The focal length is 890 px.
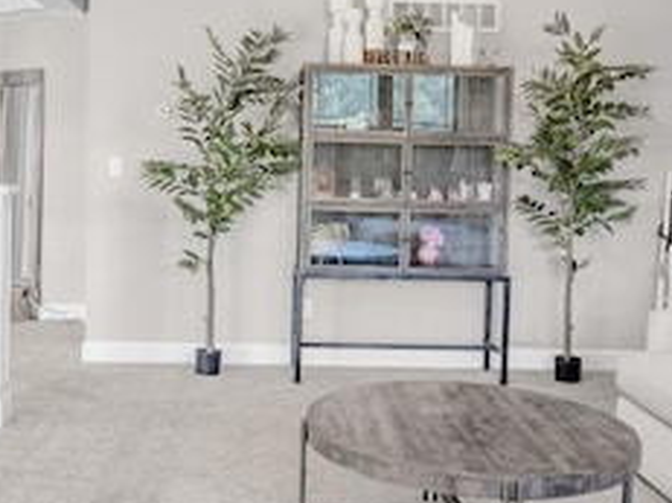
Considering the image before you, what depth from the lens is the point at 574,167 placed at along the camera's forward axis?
505 centimetres

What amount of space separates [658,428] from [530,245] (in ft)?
6.76

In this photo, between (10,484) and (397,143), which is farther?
(397,143)

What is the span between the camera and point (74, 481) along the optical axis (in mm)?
3393

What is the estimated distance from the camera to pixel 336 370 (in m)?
5.28

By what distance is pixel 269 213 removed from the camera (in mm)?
5295

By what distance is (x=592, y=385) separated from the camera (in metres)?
5.23

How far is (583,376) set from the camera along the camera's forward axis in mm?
5440

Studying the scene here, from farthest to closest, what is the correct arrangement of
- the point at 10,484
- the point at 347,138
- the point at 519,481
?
the point at 347,138
the point at 10,484
the point at 519,481

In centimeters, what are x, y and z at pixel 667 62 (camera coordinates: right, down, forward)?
(195, -114, 545)

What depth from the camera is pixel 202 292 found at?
532cm

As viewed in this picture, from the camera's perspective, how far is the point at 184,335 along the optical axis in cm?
532

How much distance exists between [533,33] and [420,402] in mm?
3092

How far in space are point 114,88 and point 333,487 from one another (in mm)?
2805

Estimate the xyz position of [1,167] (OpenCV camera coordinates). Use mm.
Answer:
(-2726, -691, 6994)

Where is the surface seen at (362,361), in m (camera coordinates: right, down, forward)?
(0.14, 0.64, 5.41)

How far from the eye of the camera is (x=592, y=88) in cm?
497

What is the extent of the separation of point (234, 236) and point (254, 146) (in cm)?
66

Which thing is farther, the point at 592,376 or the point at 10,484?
the point at 592,376

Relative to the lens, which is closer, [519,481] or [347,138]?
[519,481]

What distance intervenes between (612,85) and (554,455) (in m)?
3.01

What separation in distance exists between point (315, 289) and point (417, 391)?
7.50 feet

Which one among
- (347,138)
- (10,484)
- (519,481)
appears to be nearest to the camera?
(519,481)
